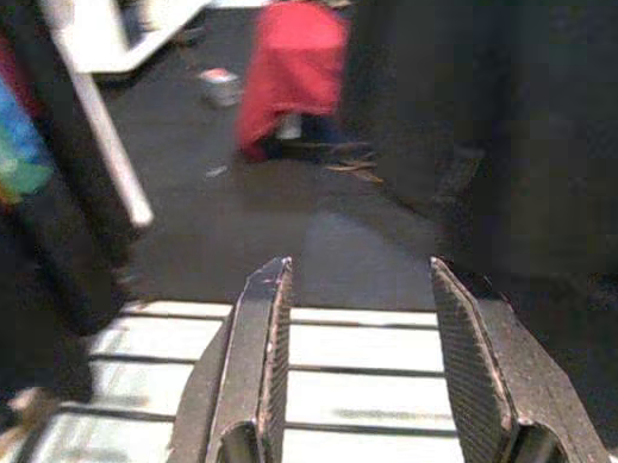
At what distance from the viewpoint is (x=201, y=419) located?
7.1 cm

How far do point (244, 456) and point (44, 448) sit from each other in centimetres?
97.4

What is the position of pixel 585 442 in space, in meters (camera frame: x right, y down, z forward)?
(0.037, 0.028, 0.065)

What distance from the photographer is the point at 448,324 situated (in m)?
0.10

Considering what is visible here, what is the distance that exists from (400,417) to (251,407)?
33.31 inches

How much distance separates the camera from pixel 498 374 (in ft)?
0.25

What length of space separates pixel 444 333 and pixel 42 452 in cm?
97.0

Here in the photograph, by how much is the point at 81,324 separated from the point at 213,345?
55.0 centimetres

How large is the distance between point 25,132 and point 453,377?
1.610 feet

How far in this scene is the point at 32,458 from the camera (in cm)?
82.9

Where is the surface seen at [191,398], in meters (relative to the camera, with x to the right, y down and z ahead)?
(-0.018, 0.025, 0.074)

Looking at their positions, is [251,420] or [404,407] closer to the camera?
[251,420]

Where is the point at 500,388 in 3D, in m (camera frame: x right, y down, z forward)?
(0.029, 0.024, 0.074)

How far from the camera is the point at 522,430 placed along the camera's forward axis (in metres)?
0.07

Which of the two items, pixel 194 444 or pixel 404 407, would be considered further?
pixel 404 407

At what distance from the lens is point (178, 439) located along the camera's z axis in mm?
68

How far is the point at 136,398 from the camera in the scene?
0.92 metres

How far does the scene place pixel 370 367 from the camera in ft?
3.02

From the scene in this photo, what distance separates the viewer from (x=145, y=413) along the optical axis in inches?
35.53

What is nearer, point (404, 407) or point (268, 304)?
point (268, 304)

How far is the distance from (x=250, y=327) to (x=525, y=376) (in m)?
0.04
